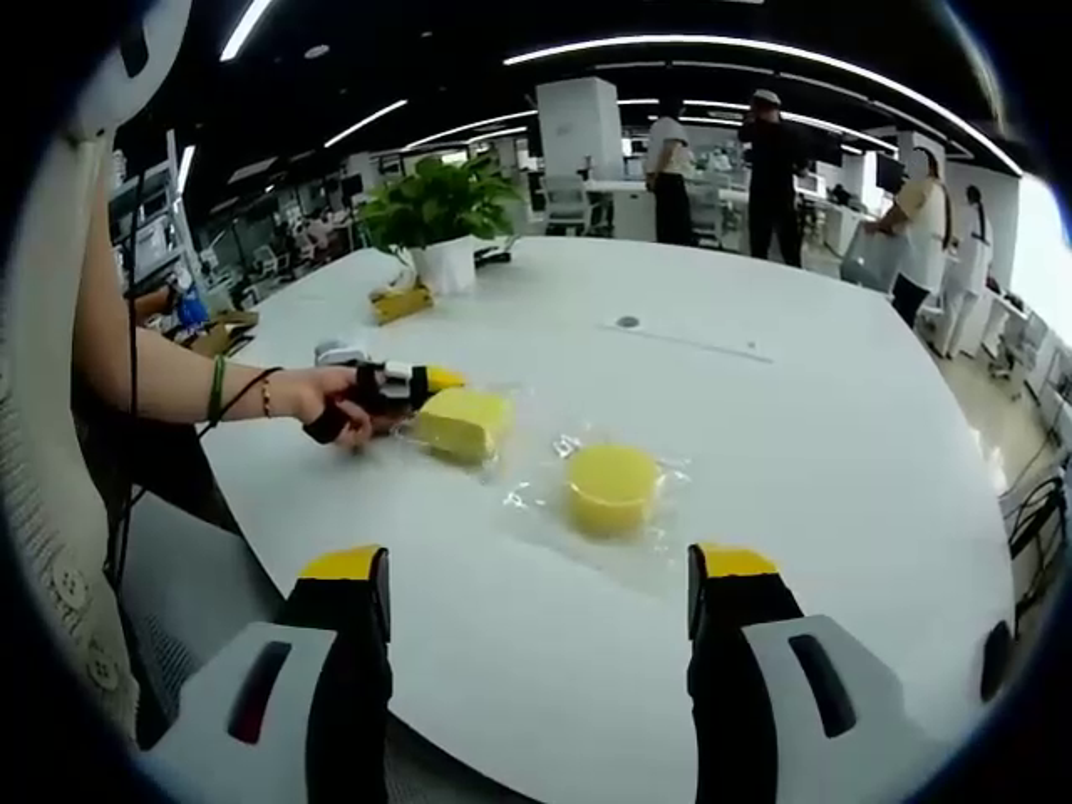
The span of the yellow silicone block at pixel 612,478 from edge to edge is 7.1 cm.
